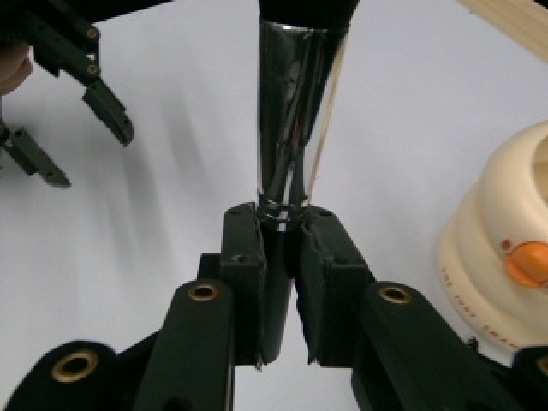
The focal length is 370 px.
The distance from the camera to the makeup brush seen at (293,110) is 76 millimeters.
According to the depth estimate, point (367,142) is 312 millimeters from the camera.
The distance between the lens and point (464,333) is 228 millimeters.
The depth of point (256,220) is 97 millimeters.
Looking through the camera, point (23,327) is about 239 millimeters away.
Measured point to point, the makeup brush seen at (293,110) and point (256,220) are 32 millimeters apart.
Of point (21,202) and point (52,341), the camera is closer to point (52,341).
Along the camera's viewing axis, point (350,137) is 316 millimeters out.
